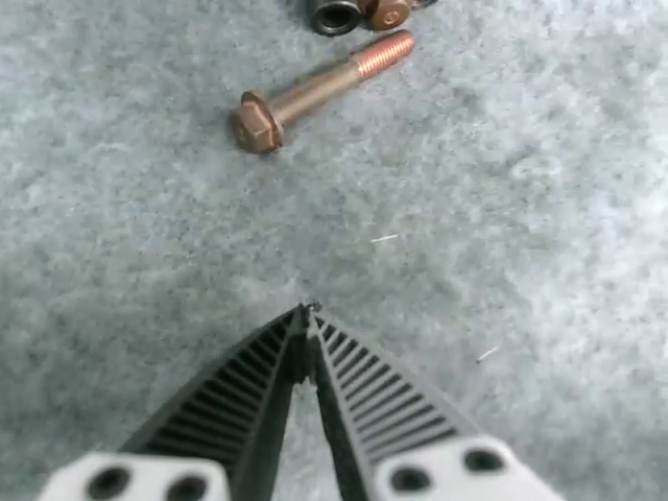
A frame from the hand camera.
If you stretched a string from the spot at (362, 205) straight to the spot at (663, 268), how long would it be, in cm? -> Somewhere around 11.4 centimetres.
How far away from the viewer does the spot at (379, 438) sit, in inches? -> Depth: 3.2 inches.
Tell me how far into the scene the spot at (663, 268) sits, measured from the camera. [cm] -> The depth is 17.2 centimetres.
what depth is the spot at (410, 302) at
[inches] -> Its depth is about 5.8 inches.
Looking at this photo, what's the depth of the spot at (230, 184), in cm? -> The spot at (230, 184) sits about 14.6 centimetres away.
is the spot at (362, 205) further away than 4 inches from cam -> Yes.
